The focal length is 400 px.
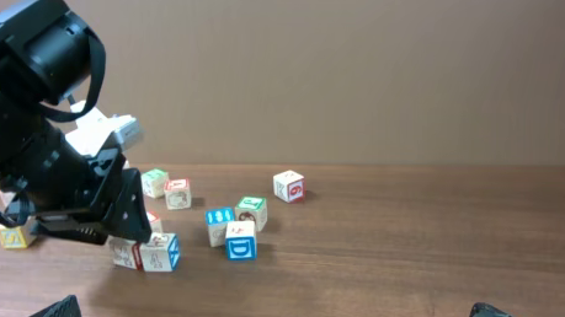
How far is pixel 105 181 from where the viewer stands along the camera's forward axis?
12.93 inches

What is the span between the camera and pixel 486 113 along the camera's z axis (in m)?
0.575

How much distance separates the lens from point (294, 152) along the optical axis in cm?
63.9

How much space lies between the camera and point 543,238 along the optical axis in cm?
42.0

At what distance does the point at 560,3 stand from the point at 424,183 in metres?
0.278

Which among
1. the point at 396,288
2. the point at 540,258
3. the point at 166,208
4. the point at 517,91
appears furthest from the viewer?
the point at 517,91

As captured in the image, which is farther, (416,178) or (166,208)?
(416,178)

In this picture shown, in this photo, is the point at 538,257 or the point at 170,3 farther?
the point at 170,3

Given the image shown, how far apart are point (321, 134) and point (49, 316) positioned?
0.555 m

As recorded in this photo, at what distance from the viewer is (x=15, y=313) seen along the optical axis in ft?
1.160

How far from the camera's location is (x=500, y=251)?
0.403 meters

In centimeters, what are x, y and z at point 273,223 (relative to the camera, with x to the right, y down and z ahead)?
(-1.1, 7.8, 47.6)

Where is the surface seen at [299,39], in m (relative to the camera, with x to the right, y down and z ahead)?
(0.024, -0.166, 0.568)

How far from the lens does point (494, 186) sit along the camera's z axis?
0.533 m

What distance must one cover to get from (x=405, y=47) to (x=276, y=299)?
38.3 cm

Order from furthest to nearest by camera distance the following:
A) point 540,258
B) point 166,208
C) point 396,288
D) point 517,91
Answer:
1. point 517,91
2. point 166,208
3. point 540,258
4. point 396,288

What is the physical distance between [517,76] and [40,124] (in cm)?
56.8

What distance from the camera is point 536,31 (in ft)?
1.725

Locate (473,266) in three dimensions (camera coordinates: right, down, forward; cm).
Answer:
(18.5, 10.4, 38.5)

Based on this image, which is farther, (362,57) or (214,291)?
(362,57)

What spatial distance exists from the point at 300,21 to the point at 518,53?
0.293 metres

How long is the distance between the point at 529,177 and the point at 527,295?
0.847 feet

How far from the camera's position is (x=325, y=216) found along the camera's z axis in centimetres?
48.5
